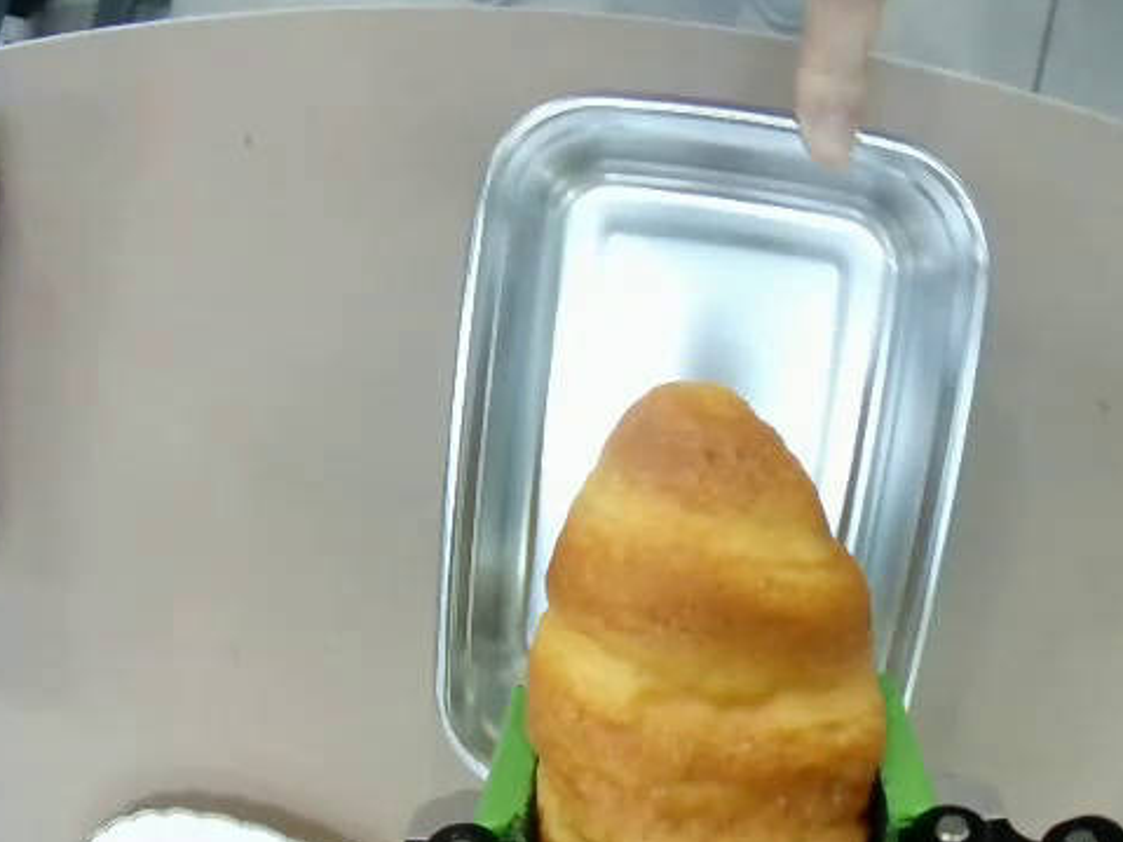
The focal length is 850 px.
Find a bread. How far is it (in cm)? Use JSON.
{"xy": [704, 721], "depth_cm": 11.0}
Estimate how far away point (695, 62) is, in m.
0.237
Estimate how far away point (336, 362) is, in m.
0.258
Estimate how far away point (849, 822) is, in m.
0.117
